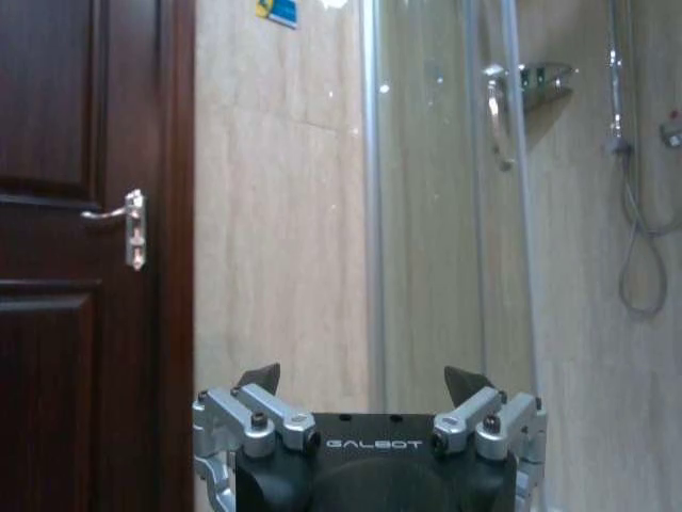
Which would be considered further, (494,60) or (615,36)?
(615,36)

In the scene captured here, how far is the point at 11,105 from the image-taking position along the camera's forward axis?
73.7cm

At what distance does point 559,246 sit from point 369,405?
945 mm

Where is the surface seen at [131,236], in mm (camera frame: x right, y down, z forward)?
(-518, -37, 822)

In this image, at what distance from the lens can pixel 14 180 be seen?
2.401ft

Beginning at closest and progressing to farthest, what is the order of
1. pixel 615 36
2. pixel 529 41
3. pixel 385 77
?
1. pixel 385 77
2. pixel 615 36
3. pixel 529 41

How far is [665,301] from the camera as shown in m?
1.12

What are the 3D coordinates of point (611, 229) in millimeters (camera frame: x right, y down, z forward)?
(951, -73, 1251)

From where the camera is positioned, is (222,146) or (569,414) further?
(569,414)

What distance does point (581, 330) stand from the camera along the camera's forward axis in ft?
4.33

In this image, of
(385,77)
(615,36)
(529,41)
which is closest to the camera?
(385,77)

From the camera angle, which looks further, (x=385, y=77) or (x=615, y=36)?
(x=615, y=36)

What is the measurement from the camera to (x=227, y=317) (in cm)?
84.1

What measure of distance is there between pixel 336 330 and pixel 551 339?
0.96 meters

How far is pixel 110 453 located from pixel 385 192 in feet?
2.83

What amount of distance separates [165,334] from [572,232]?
4.698ft

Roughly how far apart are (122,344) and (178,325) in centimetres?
16.3

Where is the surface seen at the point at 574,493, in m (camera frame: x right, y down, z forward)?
(0.865, 0.677, 1.316)

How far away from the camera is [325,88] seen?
103.4cm

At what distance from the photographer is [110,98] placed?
827mm

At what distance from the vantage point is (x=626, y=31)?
4.021ft

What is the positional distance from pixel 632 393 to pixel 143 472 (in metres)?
1.50

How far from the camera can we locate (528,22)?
5.019 ft
